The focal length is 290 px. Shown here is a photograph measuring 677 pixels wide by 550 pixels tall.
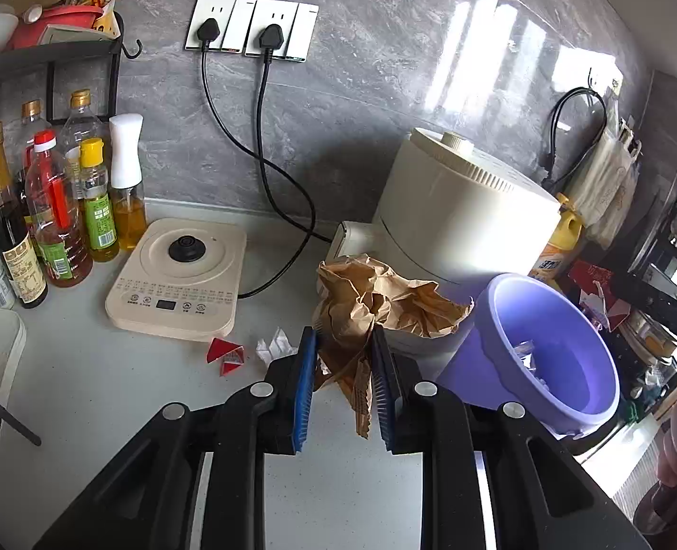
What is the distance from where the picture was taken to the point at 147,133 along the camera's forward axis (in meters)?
0.35

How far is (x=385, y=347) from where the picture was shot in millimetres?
104

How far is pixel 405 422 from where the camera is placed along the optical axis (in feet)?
0.23

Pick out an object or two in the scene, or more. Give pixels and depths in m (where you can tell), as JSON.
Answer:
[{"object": "purple bin", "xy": [551, 352], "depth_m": 0.294}, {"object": "carton", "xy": [596, 297]}, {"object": "cream air fryer", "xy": [461, 214], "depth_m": 0.257}, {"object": "crumpled brown paper bag", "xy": [380, 297], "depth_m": 0.128}, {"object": "white tissue", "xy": [273, 345], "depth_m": 0.316}]

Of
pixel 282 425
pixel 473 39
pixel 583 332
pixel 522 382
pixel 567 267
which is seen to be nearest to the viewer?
pixel 282 425

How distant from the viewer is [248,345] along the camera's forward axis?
33.1cm

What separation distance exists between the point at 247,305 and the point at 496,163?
0.39 meters

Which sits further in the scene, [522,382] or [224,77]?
[224,77]

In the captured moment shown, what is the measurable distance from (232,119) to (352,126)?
18.0cm

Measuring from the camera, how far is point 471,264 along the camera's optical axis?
0.28 metres

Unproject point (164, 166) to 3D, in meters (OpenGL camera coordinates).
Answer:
(-0.281, 0.171, -0.388)

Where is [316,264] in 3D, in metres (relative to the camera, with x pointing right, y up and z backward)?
(-0.037, 0.017, -0.485)

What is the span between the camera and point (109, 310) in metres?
0.27

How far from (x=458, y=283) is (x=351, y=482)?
0.767 feet

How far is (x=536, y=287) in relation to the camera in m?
0.29

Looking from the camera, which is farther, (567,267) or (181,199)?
(567,267)

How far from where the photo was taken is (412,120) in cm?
40.2

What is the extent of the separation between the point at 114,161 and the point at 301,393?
420 mm
